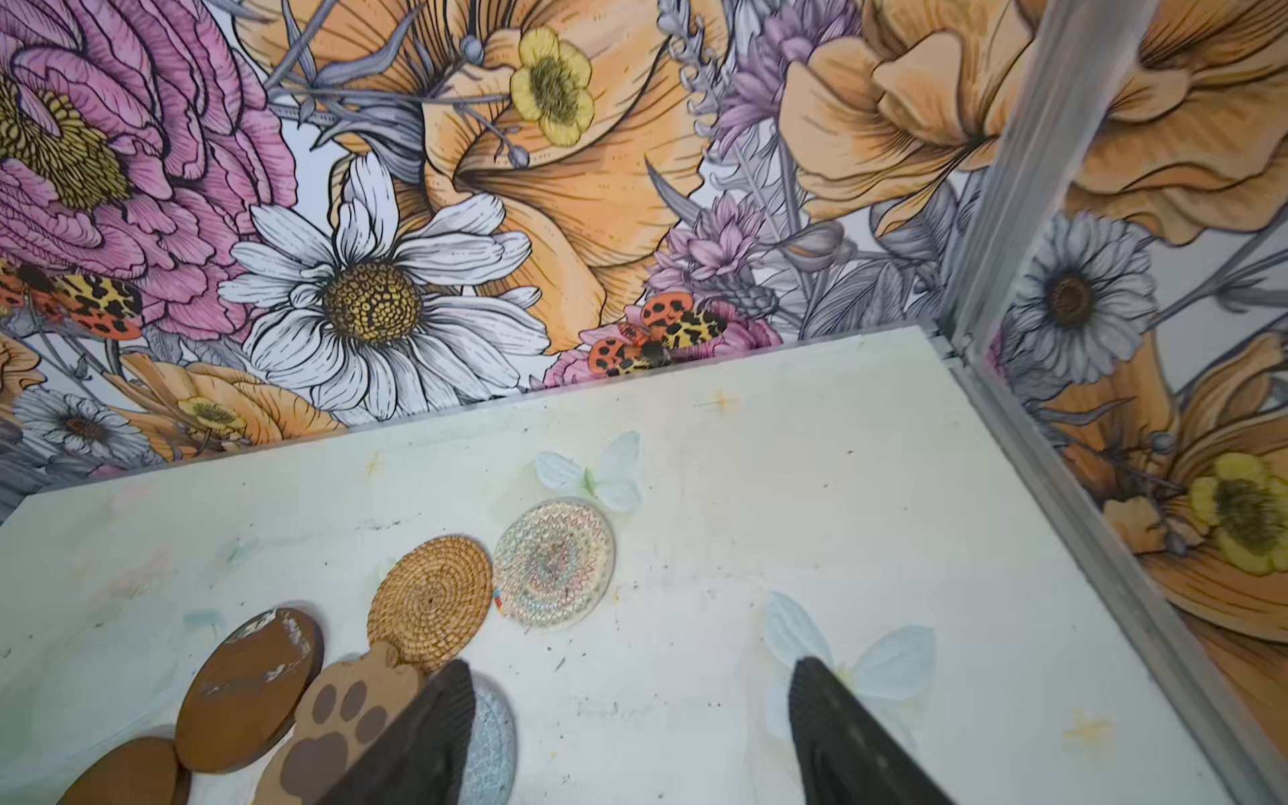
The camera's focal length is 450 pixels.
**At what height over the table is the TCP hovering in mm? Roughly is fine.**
233

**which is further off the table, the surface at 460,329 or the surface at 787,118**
surface at 787,118

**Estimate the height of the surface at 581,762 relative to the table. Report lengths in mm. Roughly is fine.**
0

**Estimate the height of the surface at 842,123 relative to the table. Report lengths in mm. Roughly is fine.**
175

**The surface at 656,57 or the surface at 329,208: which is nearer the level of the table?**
surface at 329,208

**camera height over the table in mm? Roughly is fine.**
336

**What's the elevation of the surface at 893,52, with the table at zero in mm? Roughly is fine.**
212

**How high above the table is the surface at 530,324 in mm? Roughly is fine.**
59

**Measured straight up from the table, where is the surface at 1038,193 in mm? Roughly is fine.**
115

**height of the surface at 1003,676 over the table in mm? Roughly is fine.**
0

